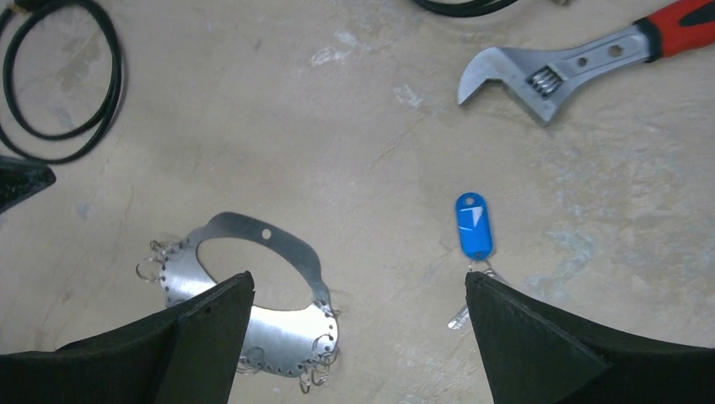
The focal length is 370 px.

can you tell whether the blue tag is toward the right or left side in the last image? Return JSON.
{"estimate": "right"}
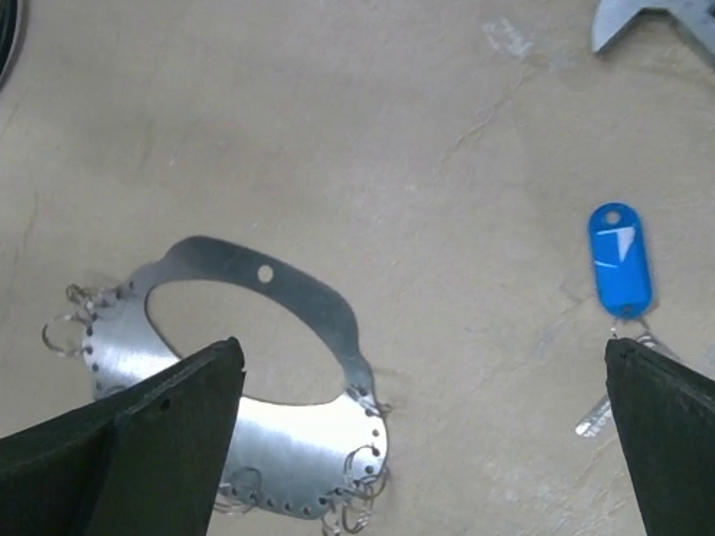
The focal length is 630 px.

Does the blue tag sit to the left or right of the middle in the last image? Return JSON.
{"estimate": "right"}
